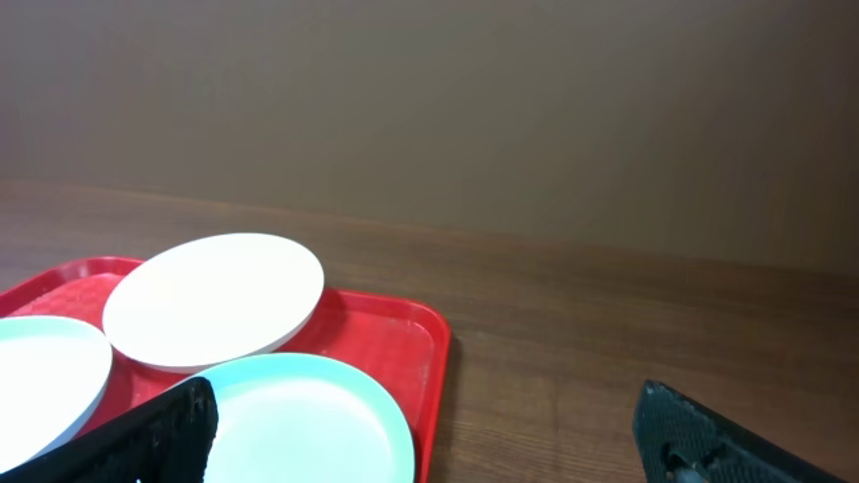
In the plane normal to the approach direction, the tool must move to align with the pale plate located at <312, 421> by 8.2 centimeters left and 17.6 centimeters down.
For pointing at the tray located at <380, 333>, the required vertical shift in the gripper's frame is down.
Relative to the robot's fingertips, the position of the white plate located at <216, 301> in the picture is higher.
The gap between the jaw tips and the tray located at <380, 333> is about 31.8 centimeters.
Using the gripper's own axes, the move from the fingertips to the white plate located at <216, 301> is 20.6 centimeters left, 15.9 centimeters down and 28.7 centimeters forward.
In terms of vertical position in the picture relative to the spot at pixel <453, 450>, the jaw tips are further up.
